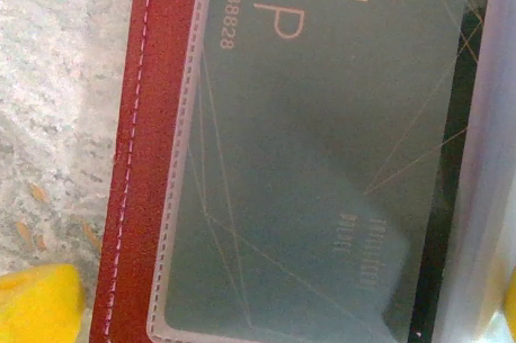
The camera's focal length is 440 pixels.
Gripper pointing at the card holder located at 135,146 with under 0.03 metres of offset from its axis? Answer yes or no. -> No.
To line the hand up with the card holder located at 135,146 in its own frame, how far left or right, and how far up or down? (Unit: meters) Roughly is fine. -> You'd move 0.03 metres left and 0.03 metres up.
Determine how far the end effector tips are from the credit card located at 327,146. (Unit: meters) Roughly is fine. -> Distance is 0.03 metres.
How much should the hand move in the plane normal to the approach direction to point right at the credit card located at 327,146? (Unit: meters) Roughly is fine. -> It's 0.01 metres right and 0.03 metres up.
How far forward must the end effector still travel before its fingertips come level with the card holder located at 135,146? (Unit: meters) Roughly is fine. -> Something like 0.01 metres.
